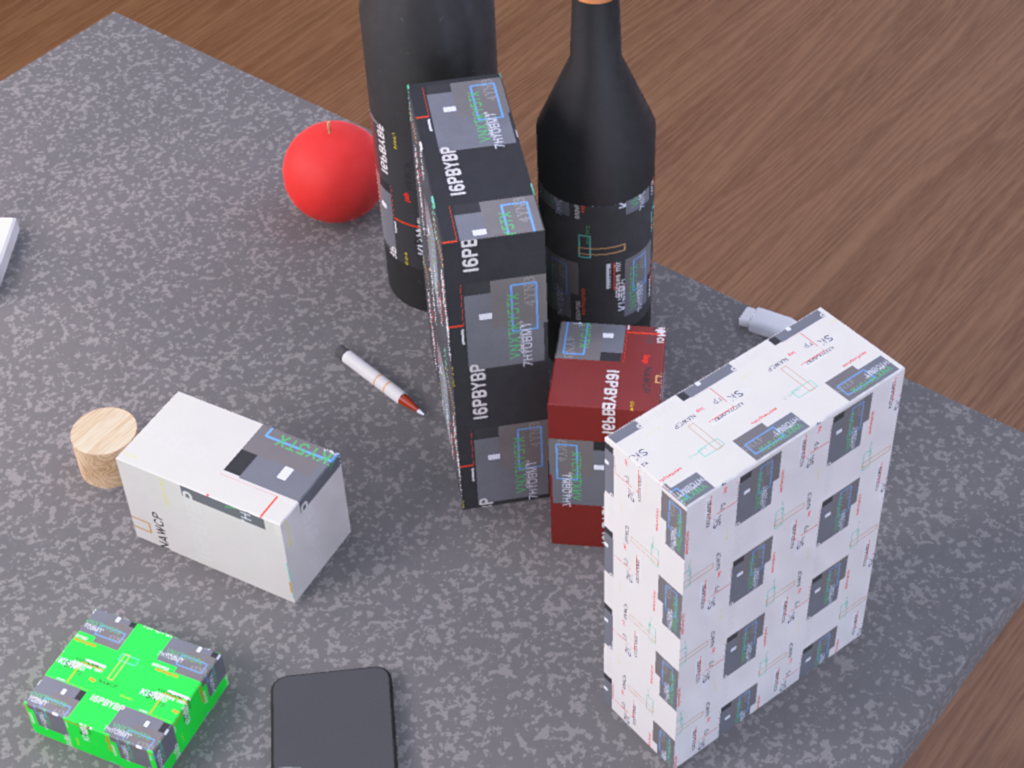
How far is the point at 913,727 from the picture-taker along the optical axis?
1.018 meters

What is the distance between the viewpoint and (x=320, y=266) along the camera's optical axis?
4.346 feet

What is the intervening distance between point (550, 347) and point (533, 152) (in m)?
1.464

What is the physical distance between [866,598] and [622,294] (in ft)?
0.881

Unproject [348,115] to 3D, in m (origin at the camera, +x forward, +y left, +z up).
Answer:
(2.748, 0.252, 0.414)

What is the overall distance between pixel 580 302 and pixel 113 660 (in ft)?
1.252

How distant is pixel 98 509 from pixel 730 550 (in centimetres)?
46.0

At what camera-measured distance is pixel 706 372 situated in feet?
4.036

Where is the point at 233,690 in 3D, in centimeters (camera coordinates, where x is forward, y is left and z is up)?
(105.2, 16.5, -18.1)

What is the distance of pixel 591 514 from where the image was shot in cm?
110.0

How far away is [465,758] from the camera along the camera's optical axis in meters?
1.013

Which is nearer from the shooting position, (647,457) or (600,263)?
(647,457)

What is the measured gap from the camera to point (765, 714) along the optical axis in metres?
1.028

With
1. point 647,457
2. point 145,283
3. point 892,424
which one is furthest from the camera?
point 145,283

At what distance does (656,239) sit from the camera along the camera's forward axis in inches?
98.86

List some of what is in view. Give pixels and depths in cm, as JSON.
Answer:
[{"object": "box", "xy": [236, 495], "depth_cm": 106.3}, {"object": "cylinder", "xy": [102, 444], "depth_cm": 115.6}]

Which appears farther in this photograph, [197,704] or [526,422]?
[526,422]

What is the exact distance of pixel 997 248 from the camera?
2472 millimetres
